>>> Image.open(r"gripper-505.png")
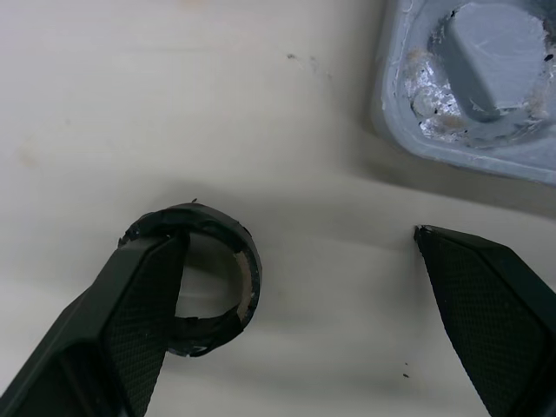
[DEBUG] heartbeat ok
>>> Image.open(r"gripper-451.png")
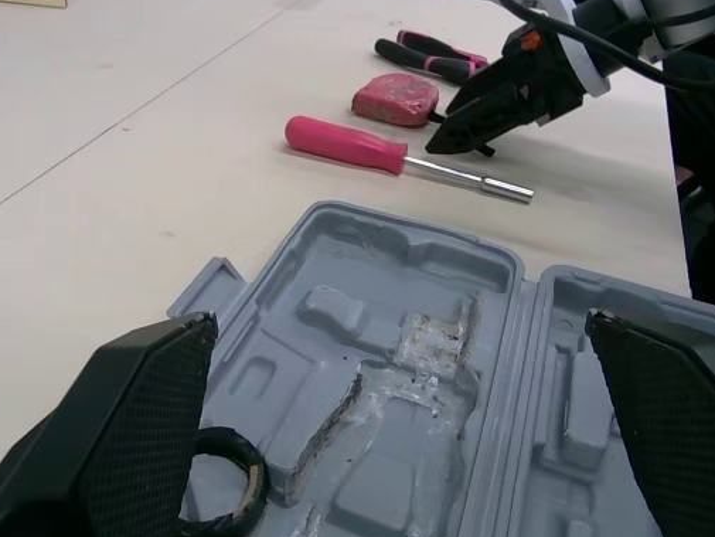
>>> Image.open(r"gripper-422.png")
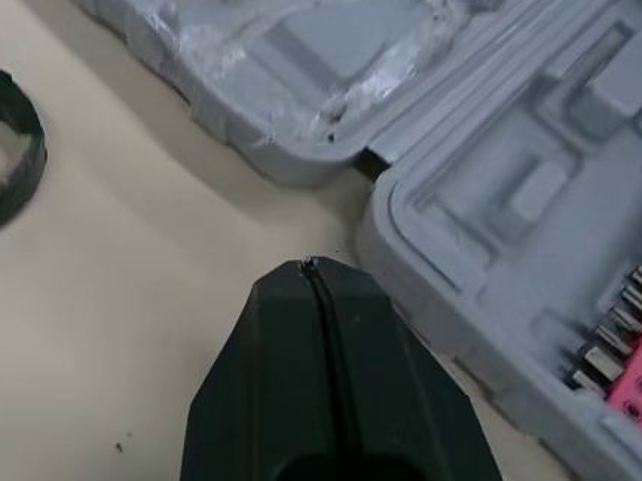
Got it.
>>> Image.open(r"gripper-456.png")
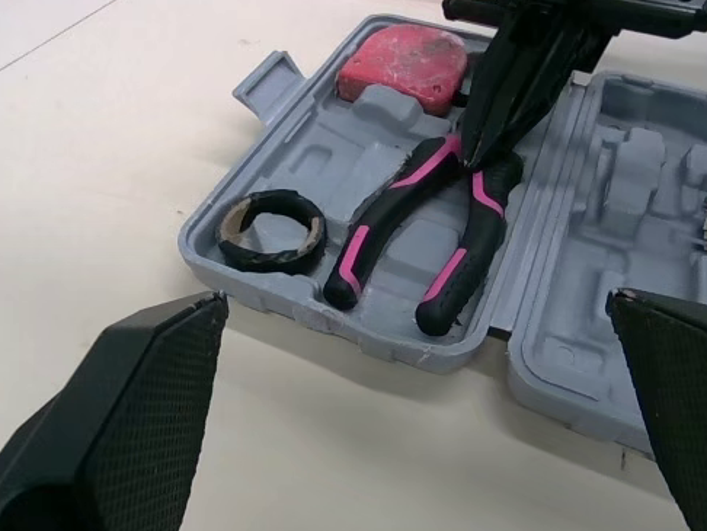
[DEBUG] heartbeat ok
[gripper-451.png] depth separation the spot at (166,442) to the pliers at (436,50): 459 millimetres
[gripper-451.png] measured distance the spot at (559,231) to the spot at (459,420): 168 millimetres
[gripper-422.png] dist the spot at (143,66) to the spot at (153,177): 36 millimetres
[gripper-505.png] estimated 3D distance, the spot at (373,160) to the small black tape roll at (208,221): 51 millimetres
